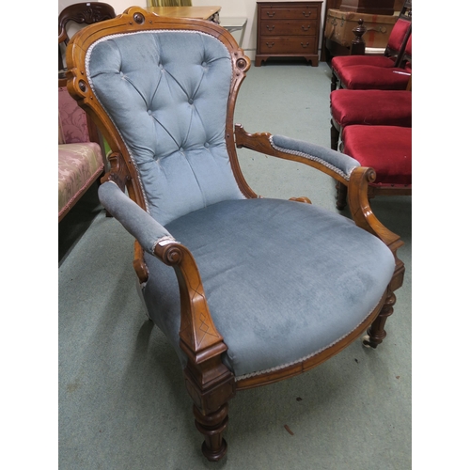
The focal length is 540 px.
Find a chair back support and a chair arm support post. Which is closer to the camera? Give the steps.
Chair back support: pixel (158, 133), depth ≈ 155.0 cm
Chair arm support post: pixel (200, 351), depth ≈ 115.2 cm
Comparison: 115.2 < 155.0
Answer: chair arm support post
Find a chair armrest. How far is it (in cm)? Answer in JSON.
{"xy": [183, 268], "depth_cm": 117.1}
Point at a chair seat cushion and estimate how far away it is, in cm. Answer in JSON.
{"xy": [273, 279], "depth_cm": 127.8}
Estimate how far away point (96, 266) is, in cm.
211.2
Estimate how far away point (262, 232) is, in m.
1.46
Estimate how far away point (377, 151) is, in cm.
200.0
